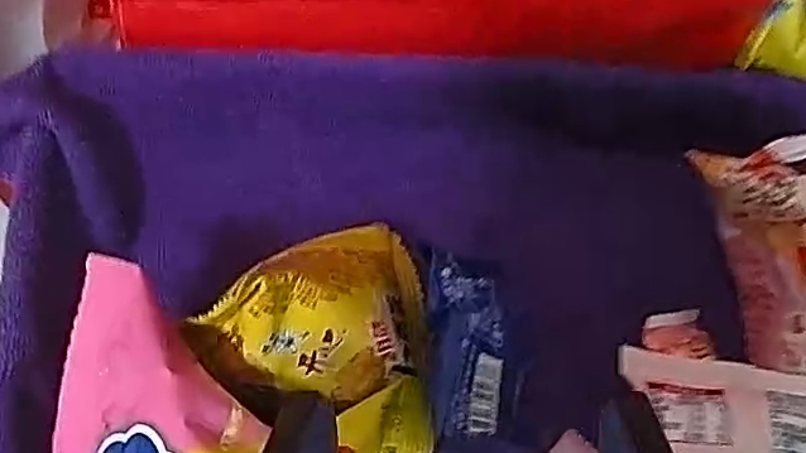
For the dark blue snack packet to end up at the purple towel at x=174, y=162, does it shift right or left? Left
Down or up in the picture: which way must the purple towel at x=174, y=162 go to end up at the dark blue snack packet? Down
